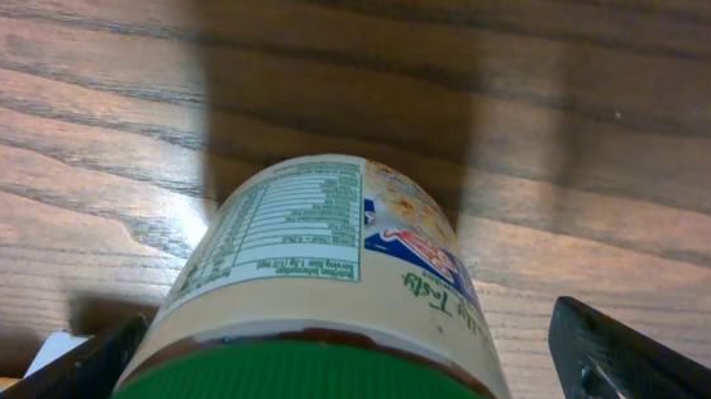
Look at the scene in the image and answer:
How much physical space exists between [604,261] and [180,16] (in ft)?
0.425

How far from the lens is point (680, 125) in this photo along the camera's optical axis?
0.102 meters

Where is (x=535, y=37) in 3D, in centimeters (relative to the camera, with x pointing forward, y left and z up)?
(9.3, -4.0, 3.6)

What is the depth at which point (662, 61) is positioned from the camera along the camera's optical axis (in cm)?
9.5

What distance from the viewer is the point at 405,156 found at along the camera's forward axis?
0.106m

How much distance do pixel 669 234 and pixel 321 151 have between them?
0.324ft

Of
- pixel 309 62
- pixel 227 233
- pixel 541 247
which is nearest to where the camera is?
pixel 227 233

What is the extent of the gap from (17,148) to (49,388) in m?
0.074

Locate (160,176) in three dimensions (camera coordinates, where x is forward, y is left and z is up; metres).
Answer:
(0.110, 0.052, 0.006)

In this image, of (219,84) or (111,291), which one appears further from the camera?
(111,291)

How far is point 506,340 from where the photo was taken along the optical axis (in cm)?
13.8

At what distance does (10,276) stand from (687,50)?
19.5cm

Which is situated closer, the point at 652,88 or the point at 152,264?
the point at 652,88

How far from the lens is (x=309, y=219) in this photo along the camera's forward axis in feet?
0.231

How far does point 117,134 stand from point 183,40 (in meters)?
0.031

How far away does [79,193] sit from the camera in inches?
4.46

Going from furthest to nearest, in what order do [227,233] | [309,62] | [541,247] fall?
1. [541,247]
2. [309,62]
3. [227,233]

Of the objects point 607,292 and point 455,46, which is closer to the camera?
point 455,46

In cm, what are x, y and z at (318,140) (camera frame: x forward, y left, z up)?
(10.5, 0.9, 1.5)

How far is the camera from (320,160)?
0.096 meters

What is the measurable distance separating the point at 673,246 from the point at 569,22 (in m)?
0.073

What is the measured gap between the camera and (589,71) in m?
0.096

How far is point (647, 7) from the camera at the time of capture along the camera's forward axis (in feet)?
0.294
